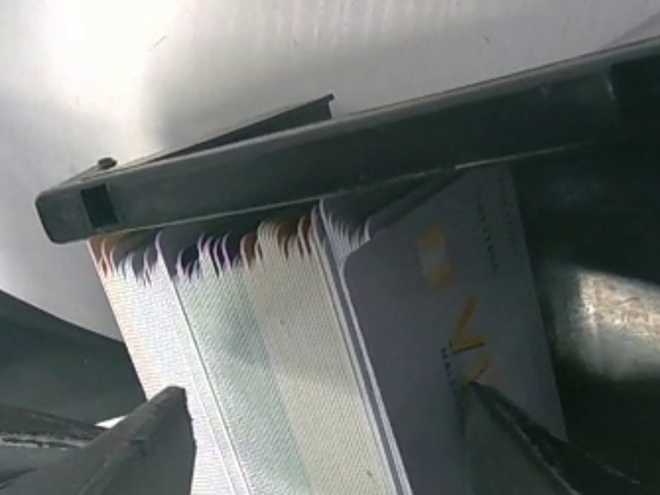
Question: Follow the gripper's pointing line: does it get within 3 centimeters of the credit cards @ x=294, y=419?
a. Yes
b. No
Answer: a

